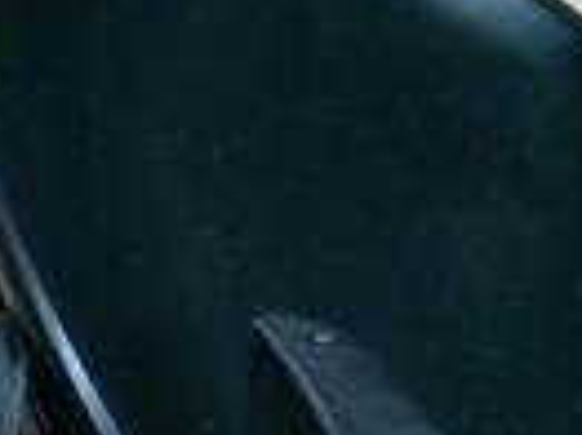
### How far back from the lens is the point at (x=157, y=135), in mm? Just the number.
176

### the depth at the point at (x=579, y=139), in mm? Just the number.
245

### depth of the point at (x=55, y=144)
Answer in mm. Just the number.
149

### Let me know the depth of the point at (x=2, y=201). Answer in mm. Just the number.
96

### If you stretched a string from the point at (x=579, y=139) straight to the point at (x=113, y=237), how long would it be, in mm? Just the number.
134

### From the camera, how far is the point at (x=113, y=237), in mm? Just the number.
149

